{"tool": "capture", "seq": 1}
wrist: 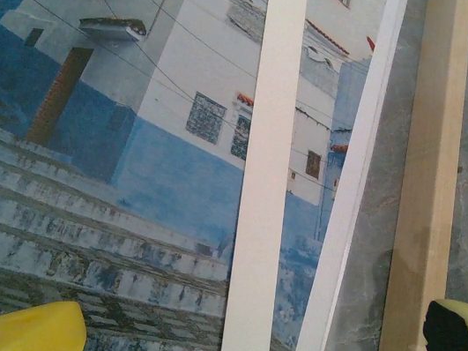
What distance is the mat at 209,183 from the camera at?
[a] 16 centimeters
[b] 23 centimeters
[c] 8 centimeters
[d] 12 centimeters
[a]

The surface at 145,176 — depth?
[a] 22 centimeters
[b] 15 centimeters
[b]

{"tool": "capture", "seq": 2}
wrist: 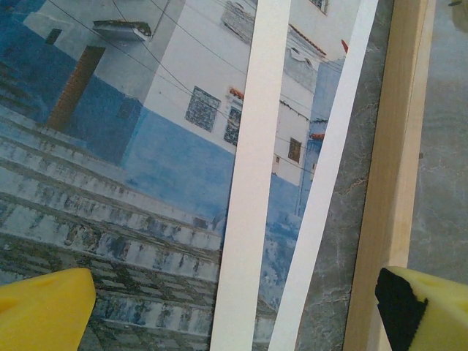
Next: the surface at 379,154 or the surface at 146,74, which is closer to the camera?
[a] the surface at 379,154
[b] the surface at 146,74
[b]

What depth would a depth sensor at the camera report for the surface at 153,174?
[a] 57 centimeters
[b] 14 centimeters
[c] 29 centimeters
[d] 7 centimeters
[b]

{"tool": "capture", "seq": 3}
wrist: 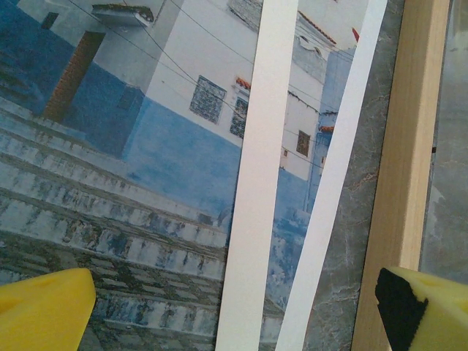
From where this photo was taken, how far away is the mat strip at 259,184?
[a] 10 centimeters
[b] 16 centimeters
[b]

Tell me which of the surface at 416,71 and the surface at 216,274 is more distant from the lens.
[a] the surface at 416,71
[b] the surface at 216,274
[a]

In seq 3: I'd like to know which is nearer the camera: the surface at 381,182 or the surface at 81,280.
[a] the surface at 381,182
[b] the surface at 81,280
[b]

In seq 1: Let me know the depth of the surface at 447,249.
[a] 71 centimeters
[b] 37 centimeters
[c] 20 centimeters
[c]

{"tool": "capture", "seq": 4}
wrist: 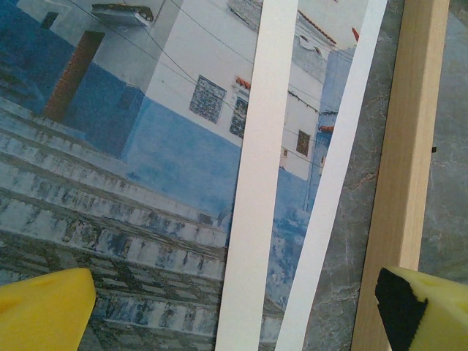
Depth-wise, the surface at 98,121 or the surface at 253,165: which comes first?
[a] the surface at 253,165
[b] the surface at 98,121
[b]

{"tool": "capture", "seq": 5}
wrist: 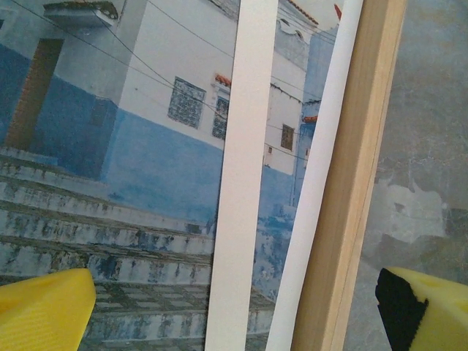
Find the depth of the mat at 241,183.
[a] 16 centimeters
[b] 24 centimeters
[a]

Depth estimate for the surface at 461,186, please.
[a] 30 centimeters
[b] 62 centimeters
[a]

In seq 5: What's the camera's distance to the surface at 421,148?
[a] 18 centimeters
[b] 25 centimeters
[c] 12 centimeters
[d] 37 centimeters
[b]

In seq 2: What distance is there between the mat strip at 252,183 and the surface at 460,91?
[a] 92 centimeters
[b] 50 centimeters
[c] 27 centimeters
[c]

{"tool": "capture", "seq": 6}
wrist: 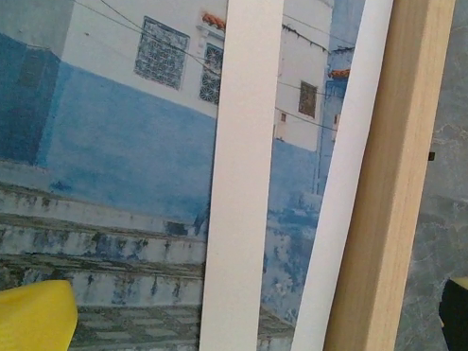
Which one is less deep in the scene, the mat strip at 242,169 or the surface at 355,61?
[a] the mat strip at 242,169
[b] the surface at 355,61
[a]

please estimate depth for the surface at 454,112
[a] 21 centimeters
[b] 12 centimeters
[a]

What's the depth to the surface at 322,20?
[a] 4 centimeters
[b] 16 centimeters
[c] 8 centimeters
[b]

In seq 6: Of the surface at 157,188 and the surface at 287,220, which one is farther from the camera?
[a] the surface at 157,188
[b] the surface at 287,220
[b]

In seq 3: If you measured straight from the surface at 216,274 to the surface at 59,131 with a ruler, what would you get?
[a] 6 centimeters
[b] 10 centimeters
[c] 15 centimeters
[b]

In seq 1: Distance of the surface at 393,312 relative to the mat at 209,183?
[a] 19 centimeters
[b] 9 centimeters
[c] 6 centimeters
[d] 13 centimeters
[d]

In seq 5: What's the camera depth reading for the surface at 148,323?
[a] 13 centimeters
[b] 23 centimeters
[a]

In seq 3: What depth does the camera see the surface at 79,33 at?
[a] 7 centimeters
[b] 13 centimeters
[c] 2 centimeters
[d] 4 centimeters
[b]

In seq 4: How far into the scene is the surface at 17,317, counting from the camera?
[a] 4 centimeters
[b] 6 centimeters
[b]

